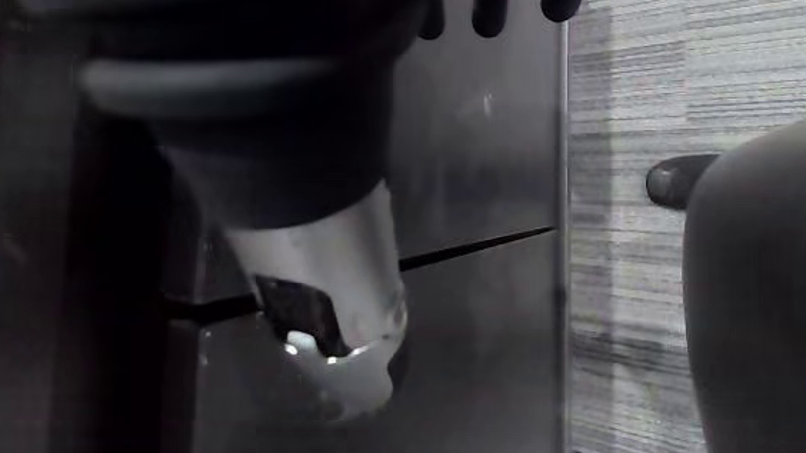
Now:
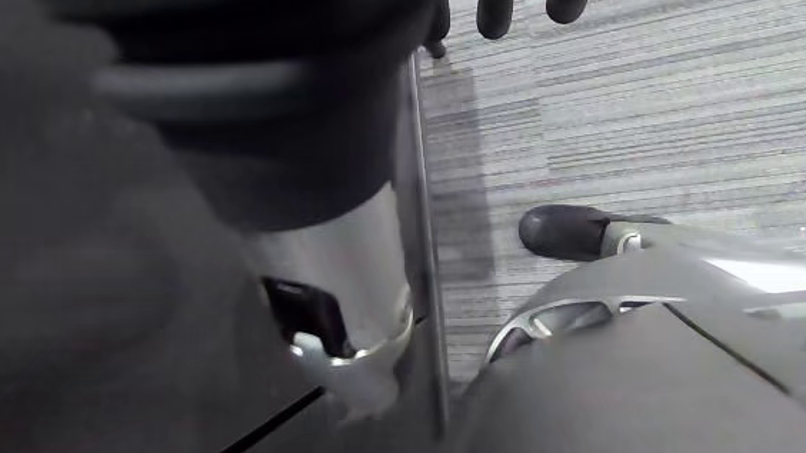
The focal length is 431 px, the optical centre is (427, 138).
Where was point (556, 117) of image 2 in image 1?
[703, 63]
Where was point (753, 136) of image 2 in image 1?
out of view
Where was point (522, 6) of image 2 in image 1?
out of view
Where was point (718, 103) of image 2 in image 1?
out of view
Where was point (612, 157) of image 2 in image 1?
[765, 110]
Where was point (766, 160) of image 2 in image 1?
out of view
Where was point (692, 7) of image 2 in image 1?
out of view
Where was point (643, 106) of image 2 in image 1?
out of view
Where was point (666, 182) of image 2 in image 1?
out of view
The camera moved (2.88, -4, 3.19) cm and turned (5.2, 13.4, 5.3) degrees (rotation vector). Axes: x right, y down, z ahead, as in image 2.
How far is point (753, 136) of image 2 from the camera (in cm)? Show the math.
In image 1: out of view, so can't triangulate
Estimated depth ~ 54.1 cm
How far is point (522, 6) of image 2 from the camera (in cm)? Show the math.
In image 1: out of view, so can't triangulate
Estimated depth ~ 67.2 cm
